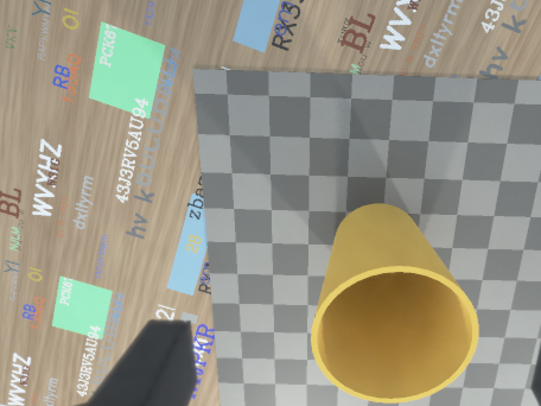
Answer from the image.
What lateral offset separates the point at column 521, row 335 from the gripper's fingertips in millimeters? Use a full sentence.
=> To line the gripper up with the point at column 521, row 335, it needs to move 126 millimetres right.
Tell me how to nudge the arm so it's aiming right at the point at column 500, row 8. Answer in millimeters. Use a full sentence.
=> The lateral and vertical move bringing the gripper in line with the point at column 500, row 8 is 81 millimetres right and 61 millimetres up.
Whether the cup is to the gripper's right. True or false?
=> true
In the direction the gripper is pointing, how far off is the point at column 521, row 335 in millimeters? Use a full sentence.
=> The forward distance from the fingertips along the tool axis to the point at column 521, row 335 is 226 millimetres.
